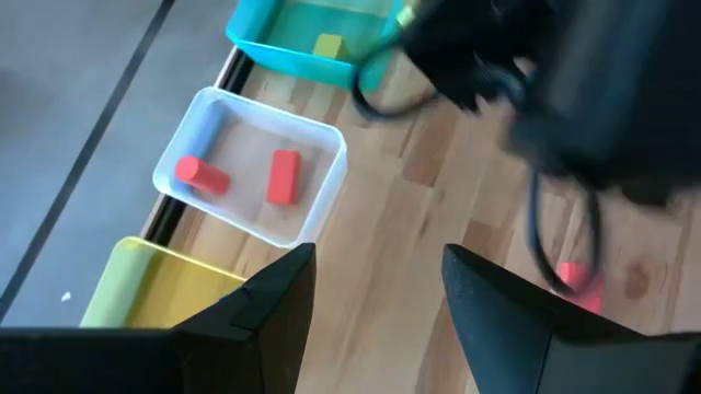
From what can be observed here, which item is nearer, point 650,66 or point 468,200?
point 650,66

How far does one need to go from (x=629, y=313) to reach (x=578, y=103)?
28.8 cm

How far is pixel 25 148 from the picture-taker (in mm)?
1679

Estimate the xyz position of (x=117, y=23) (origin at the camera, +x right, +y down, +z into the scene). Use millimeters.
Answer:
(-1184, -891, 1765)

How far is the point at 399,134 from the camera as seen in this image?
396 millimetres

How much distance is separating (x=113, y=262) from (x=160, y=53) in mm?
1638

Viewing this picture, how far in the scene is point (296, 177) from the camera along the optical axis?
0.400 m

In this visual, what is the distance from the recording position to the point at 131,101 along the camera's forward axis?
5.295ft

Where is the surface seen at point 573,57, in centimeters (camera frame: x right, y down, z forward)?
(7.2, -4.7, 11.4)

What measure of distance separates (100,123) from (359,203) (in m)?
1.743

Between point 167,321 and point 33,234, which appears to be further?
point 33,234

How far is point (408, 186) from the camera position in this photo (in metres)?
0.379

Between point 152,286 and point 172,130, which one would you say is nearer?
point 152,286

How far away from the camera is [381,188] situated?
1.262 feet

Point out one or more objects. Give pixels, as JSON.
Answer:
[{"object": "clear bin", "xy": [254, 178]}]

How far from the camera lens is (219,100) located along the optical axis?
0.406 metres

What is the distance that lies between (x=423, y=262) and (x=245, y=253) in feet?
0.643

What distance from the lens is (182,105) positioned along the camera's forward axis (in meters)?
1.541
